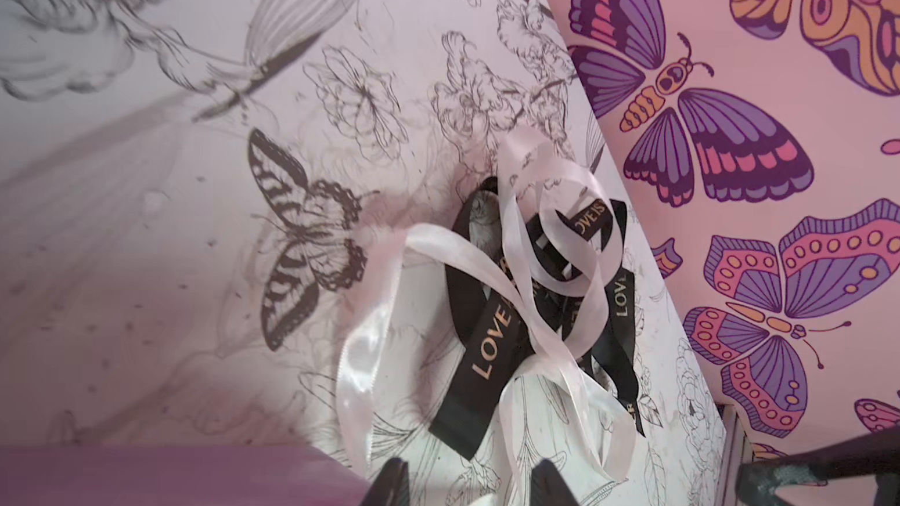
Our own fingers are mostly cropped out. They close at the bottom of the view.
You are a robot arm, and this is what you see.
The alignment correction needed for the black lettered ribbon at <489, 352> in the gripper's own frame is 0.8 cm to the right and 4.6 cm down.
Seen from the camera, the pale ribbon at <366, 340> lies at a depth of 18.2 cm.
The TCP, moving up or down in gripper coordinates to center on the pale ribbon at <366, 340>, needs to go 2.5 cm down.
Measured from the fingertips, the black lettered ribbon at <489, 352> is 11.2 cm away.
